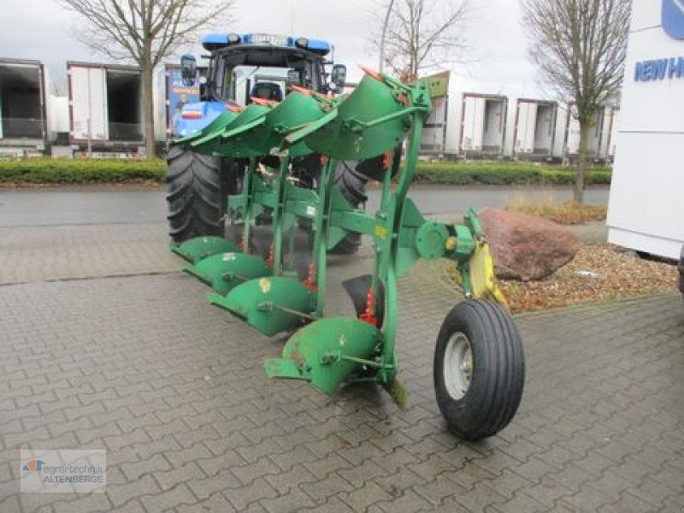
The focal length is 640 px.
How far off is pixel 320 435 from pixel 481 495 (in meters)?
0.91

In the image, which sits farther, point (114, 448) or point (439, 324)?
point (439, 324)

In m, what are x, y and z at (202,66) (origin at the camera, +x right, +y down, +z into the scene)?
(-1.88, -2.55, 8.61)

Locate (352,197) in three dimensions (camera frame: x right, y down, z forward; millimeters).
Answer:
(126, -700, 7562)

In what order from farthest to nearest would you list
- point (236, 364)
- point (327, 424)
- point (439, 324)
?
point (439, 324) → point (236, 364) → point (327, 424)

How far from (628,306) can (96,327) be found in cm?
488

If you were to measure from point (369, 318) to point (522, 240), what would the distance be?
11.6 feet

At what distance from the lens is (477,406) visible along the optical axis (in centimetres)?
313

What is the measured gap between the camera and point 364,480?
2.99 metres

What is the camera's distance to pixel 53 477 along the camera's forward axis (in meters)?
2.91

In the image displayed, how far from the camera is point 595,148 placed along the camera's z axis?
95.2 ft

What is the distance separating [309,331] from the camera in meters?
3.53

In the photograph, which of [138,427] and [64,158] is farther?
[64,158]

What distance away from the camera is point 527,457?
3.28 meters

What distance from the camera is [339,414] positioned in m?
3.66

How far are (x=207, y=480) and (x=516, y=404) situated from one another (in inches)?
59.4

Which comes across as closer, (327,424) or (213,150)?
(327,424)

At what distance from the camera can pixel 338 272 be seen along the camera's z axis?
736 centimetres

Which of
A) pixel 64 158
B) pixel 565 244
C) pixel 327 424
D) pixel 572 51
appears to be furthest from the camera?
pixel 64 158

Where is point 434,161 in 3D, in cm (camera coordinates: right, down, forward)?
(360, -370, 2491)

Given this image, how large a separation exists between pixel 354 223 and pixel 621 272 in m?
5.04

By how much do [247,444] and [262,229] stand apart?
18.4 feet

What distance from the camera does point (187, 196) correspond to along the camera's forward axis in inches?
281
